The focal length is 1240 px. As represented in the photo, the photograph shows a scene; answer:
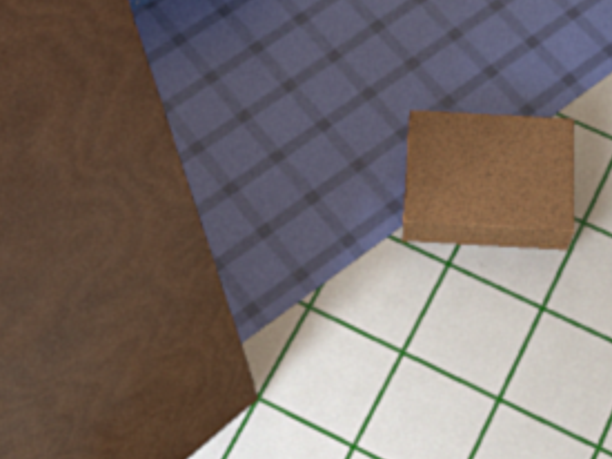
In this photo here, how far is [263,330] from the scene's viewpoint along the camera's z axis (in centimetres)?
70.1

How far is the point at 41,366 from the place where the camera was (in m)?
0.457

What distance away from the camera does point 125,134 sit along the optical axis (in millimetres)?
377

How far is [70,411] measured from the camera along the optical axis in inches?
20.00

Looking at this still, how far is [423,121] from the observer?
28.06 inches

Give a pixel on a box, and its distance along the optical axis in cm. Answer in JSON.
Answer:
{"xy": [490, 179], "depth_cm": 69.6}
